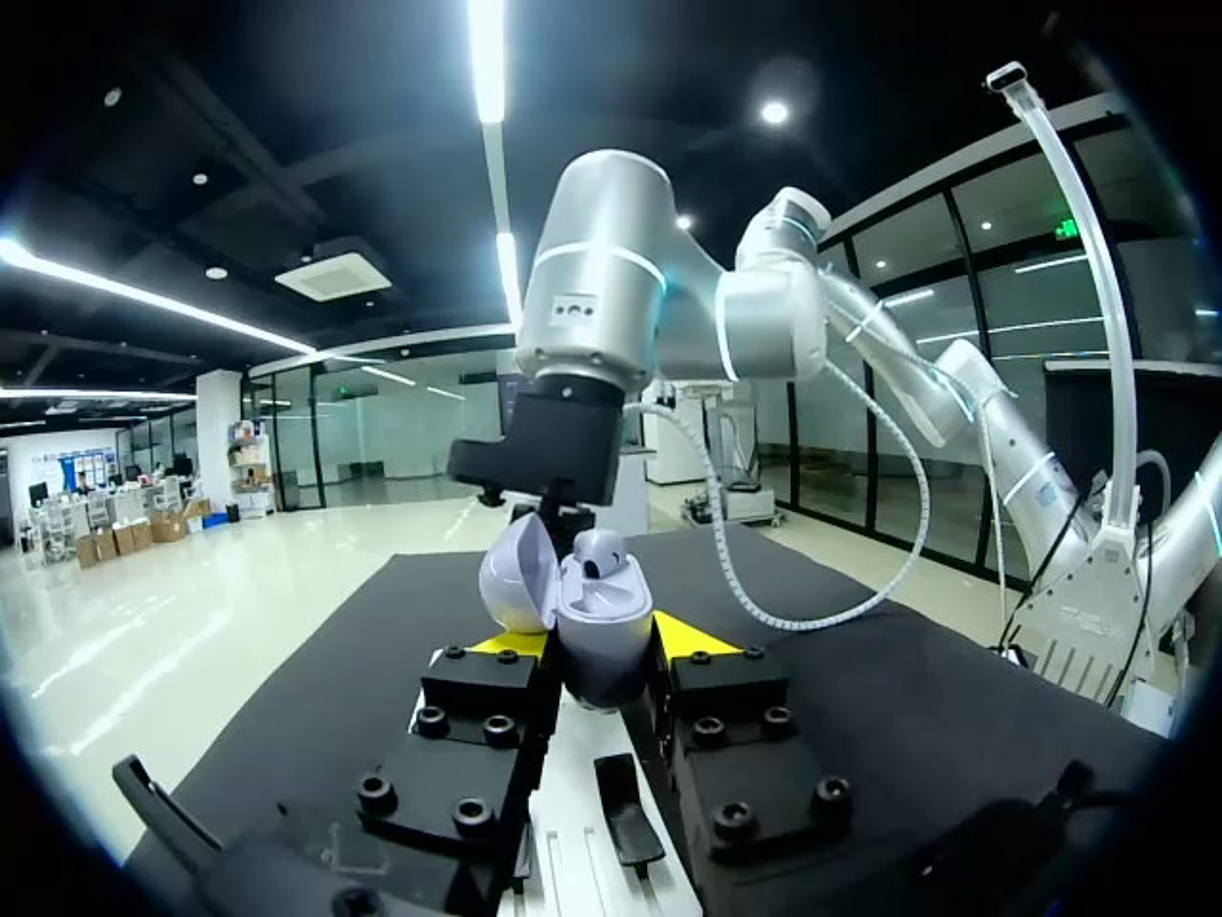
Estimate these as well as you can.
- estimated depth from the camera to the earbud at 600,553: 11.7 centimeters
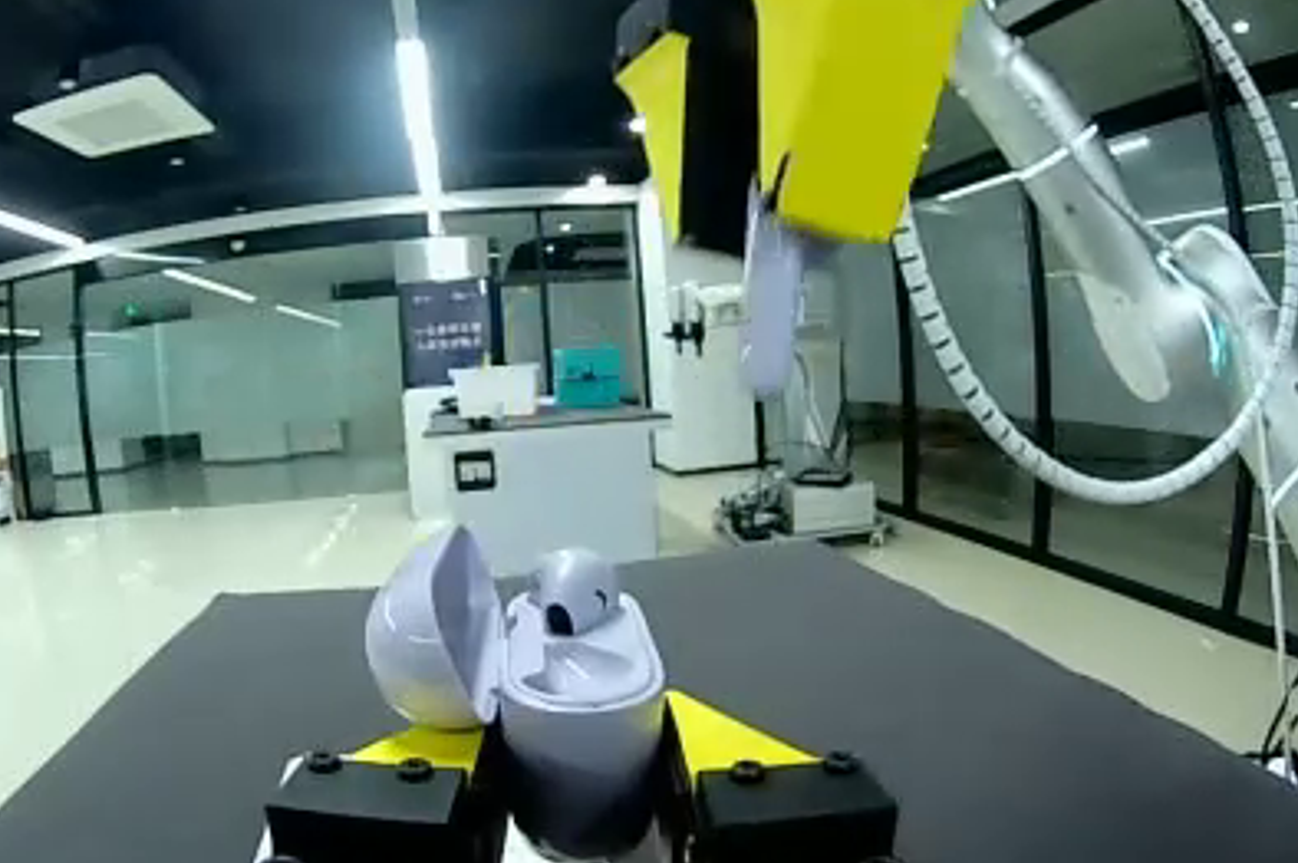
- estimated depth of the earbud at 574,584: 11.3 centimeters
